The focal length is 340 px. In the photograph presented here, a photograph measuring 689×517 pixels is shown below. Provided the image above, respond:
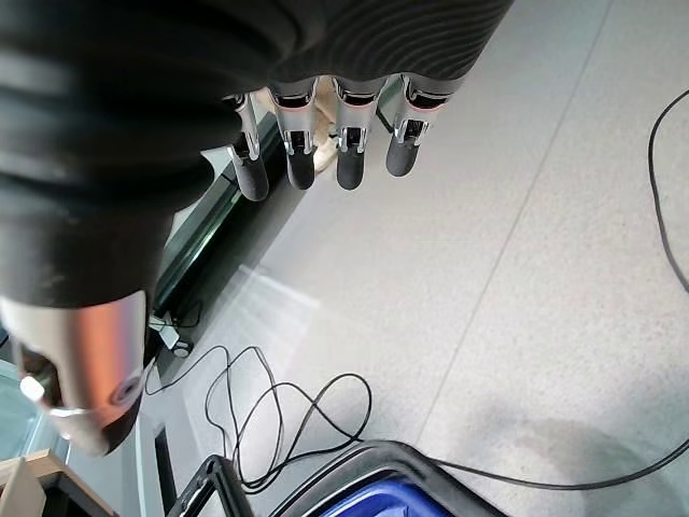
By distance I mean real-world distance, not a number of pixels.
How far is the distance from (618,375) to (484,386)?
0.186m

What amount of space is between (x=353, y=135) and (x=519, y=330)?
0.571 m

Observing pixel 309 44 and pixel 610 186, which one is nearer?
pixel 309 44

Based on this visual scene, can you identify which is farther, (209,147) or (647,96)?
(647,96)

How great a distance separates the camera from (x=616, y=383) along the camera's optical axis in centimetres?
48.7

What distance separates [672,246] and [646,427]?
283mm

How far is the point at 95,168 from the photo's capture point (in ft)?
0.141

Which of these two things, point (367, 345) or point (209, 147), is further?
point (367, 345)

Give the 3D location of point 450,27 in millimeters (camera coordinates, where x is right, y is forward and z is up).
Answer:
(25, 71, 51)

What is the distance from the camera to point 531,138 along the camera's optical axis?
2.676 ft

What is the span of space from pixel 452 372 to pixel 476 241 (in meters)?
0.300

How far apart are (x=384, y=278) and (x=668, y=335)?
527mm

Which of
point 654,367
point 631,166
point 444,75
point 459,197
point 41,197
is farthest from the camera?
point 459,197

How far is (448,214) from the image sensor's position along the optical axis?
851mm

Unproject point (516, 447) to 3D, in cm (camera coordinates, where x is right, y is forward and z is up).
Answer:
(28.8, 51.8, -27.0)

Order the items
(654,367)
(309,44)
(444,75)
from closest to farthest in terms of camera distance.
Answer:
(309,44), (444,75), (654,367)

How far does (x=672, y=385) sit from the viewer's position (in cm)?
44.6

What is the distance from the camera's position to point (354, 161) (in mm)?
186

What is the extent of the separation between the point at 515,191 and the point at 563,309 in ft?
1.021

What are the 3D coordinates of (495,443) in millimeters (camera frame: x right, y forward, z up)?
(264, 535, -271)

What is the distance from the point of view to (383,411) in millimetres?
689

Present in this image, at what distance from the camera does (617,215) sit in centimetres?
59.6

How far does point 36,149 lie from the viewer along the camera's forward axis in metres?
0.040
